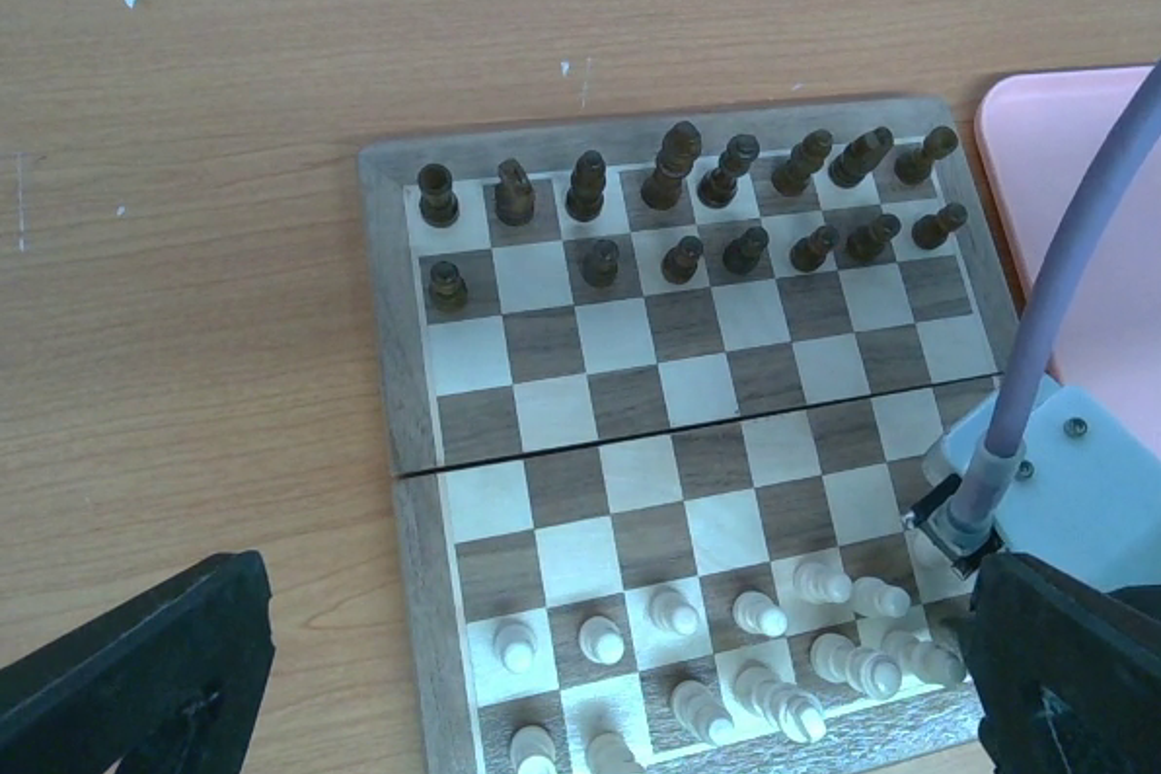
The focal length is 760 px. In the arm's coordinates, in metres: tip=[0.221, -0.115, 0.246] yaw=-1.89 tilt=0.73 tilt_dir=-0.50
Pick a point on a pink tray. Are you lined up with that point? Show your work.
Pink tray: at (1154, 334)
Where the gripper would land, going straight down: (533, 565)
Error right in the picture ≈ 0.318 m
Error up in the picture ≈ 0.112 m
Picture right, in the arm's axes = (cos(yaw), sin(yaw)) = (cos(-1.89), sin(-1.89)) = (-0.314, -0.949)
Picture up, in the arm's axes = (-sin(yaw), cos(yaw)) = (0.949, -0.314)
Move = error right × picture right + error up × picture up = 0.318 × (-0.314, -0.949) + 0.112 × (0.949, -0.314) = (0.006, -0.337) m
Target = tip + move = (0.221, -0.115) + (0.006, -0.337) = (0.227, -0.452) m
Distance to move = √(0.006² + (-0.337)²) = 0.337 m
Lined up (within 0.02 m)? 0.337 ≥ 0.02, so no
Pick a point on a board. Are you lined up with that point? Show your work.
Board: at (599, 449)
Where the gripper would land, going straight down: (533, 565)
Error right in the picture ≈ 0.025 m
Error up in the picture ≈ 0.045 m
Picture right, in the arm's axes = (cos(yaw), sin(yaw)) = (cos(-1.89), sin(-1.89)) = (-0.314, -0.949)
Picture up, in the arm's axes = (-sin(yaw), cos(yaw)) = (0.949, -0.314)
Move = error right × picture right + error up × picture up = 0.025 × (-0.314, -0.949) + 0.045 × (0.949, -0.314) = (0.035, -0.038) m
Target = tip + move = (0.221, -0.115) + (0.035, -0.038) = (0.256, -0.153) m
Distance to move = √(0.035² + (-0.038)²) = 0.052 m
Lined up (within 0.02 m)? 0.052 ≥ 0.02, so no
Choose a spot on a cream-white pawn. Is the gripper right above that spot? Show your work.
Cream-white pawn: at (871, 673)
Where the gripper would land, going straight down: (533, 565)
Error right in the picture ≈ 0.113 m
Error up in the picture ≈ -0.034 m
Picture right, in the arm's axes = (cos(yaw), sin(yaw)) = (cos(-1.89), sin(-1.89)) = (-0.314, -0.949)
Picture up, in the arm's axes = (-sin(yaw), cos(yaw)) = (0.949, -0.314)
Move = error right × picture right + error up × picture up = 0.113 × (-0.314, -0.949) + (-0.034) × (0.949, -0.314) = (-0.068, -0.097) m
Target = tip + move = (0.221, -0.115) + (-0.068, -0.097) = (0.153, -0.212) m
Distance to move = √((-0.068)² + (-0.097)²) = 0.118 m
Lined up (within 0.02 m)? 0.118 ≥ 0.02, so no
